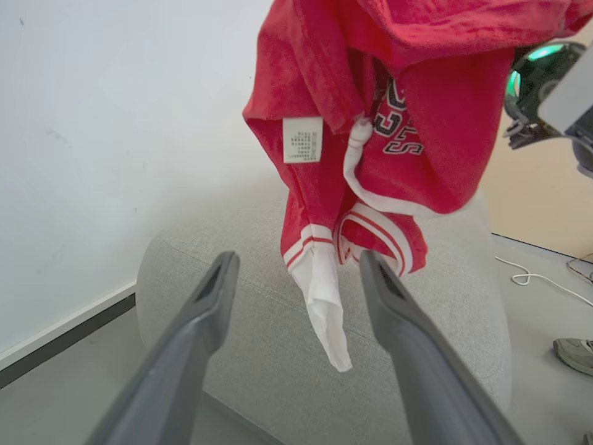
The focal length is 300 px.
Question: Is the surface at (519, 200) at less than 100 centimetres from the camera? (Y/N)
Answer: N

Question: Let me know the depth of the surface at (496, 197). [cm] A rough figure will do.
Answer: roughly 150 centimetres

Question: What's the distance from my viewpoint to the surface at (351, 324) in cm? A rough figure will do.
Answer: roughly 36 centimetres

Question: What is the depth value of the surface at (194, 98) in cm? A rough figure will do.
Answer: roughly 73 centimetres

